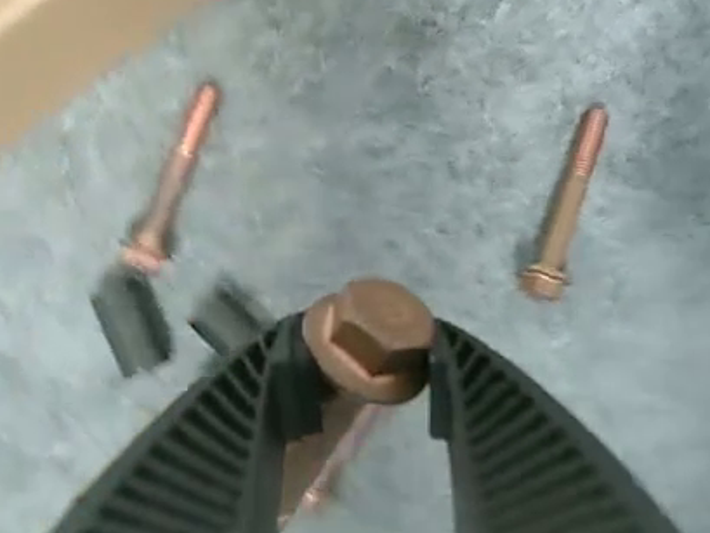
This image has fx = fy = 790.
Operator: Compared with the bolt at (x=370, y=330), is the spot at (x=639, y=245) farther from the camera? Return a boolean.
Robot: True
Operator: Estimate the camera's range to the spot at (x=674, y=433).
Robot: About 0.280 meters
Operator: in the picture how much farther away the spot at (x=136, y=23) is than the spot at (x=604, y=478)
Robot: About 0.149 meters
